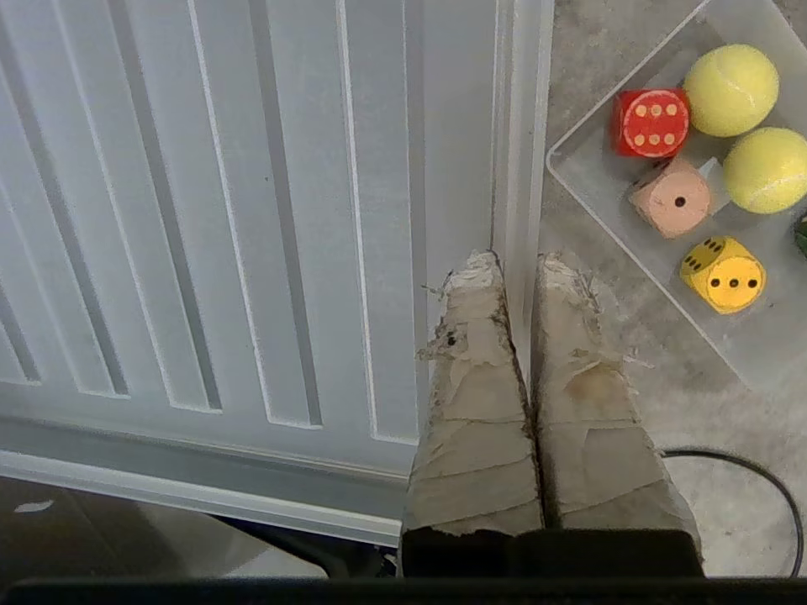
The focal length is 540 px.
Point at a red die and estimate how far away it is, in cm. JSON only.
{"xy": [648, 131], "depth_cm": 39.5}
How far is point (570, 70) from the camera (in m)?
0.429
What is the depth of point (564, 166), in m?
0.451
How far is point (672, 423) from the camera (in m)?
0.530
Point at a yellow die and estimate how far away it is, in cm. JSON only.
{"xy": [723, 271], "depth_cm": 42.5}
